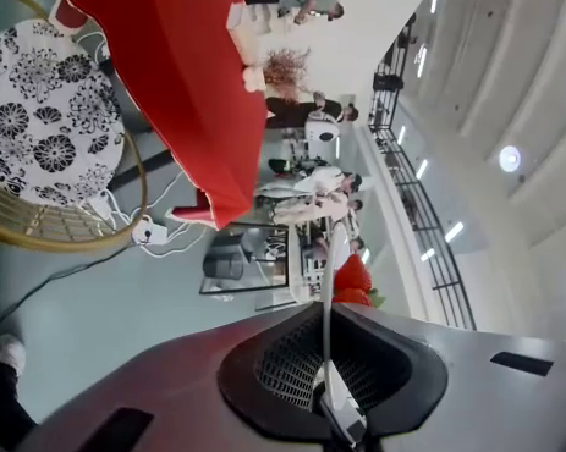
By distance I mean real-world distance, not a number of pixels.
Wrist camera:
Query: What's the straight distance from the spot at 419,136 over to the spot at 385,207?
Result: 311.2 centimetres
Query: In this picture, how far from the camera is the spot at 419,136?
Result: 419.2 centimetres
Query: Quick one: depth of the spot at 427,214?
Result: 331.9 centimetres
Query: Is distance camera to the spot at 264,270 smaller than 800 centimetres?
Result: yes
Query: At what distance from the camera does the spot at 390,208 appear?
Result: 335.9 centimetres
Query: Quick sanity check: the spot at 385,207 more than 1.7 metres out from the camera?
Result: yes
